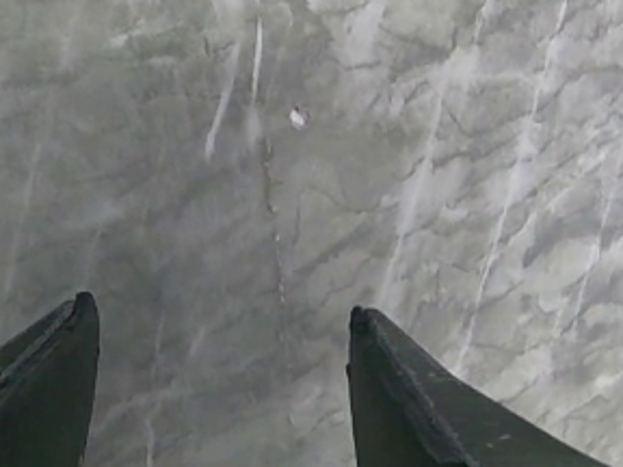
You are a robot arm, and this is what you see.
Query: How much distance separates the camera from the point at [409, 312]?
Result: approx. 20.8 centimeters
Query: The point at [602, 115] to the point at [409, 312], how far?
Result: approx. 7.7 centimeters
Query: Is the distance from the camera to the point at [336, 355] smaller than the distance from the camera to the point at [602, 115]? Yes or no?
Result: yes
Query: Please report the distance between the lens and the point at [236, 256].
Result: approx. 18.3 centimeters
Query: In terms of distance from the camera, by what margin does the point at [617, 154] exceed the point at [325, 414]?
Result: approx. 3.4 centimeters
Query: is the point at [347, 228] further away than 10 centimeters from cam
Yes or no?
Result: yes
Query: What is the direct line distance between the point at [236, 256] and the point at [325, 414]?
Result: approx. 4.6 centimeters
